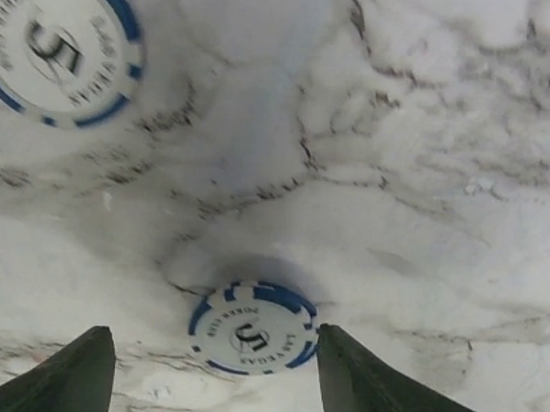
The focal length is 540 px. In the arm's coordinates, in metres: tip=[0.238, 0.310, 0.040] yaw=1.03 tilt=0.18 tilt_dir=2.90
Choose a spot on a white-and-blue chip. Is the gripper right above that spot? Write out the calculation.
White-and-blue chip: at (49, 23)
Spot straight below the gripper: (219, 299)
Gap right in the picture: about -0.037 m
Gap up in the picture: about 0.076 m
Picture right, in the arm's axes = (cos(yaw), sin(yaw)) = (cos(1.03), sin(1.03)) = (0.515, 0.857)
Picture up, in the arm's axes = (-sin(yaw), cos(yaw)) = (-0.857, 0.515)
Move = gap right * picture right + gap up * picture up = -0.037 * (0.515, 0.857) + 0.076 * (-0.857, 0.515) = (-0.084, 0.007) m
New position = tip + move = (0.238, 0.310) + (-0.084, 0.007) = (0.154, 0.317) m
Distance to move = sqrt((-0.084)^2 + 0.007^2) = 0.084 m
Lined up (within 0.02 m)? 0.084 >= 0.02, so no
